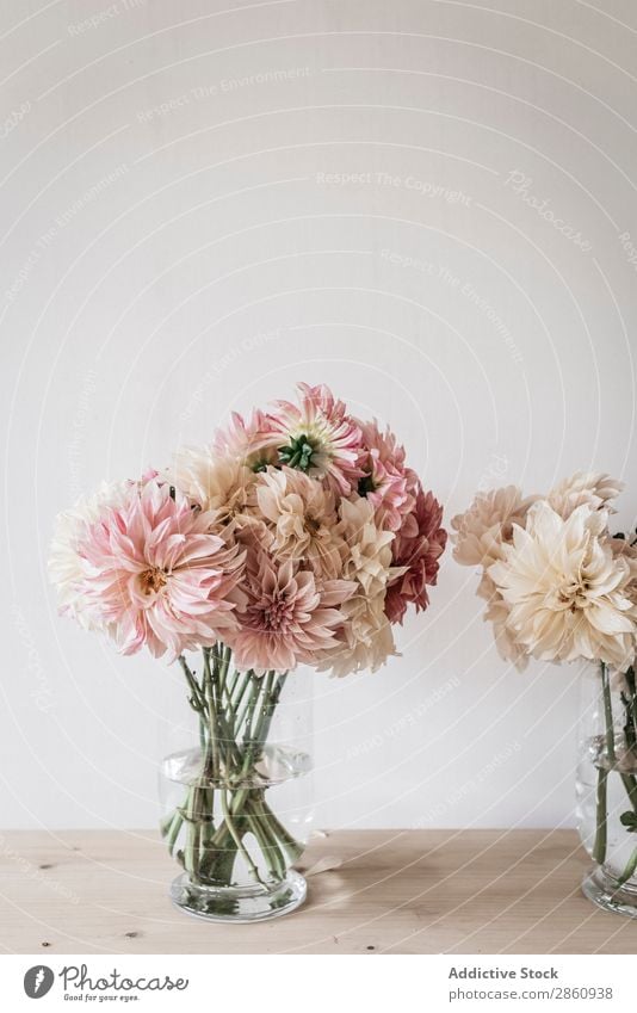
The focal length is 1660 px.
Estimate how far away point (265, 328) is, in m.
1.562
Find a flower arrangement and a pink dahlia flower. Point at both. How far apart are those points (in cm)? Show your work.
Flower arrangement: pixel (254, 591), depth ≈ 132.3 cm
Pink dahlia flower: pixel (159, 573), depth ≈ 128.9 cm
Gap across the image ≈ 7.5 cm
Depth gap = 132.3 - 128.9 = 3.4 cm
Straight-line distance = sqrt(gap across the image^2 + depth gap^2) = sqrt(7.5^2 + 3.4^2) = 8.2 cm
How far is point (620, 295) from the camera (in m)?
1.555
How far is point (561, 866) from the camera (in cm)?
151.8
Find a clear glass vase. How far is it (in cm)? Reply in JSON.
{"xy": [239, 790], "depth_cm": 139.9}
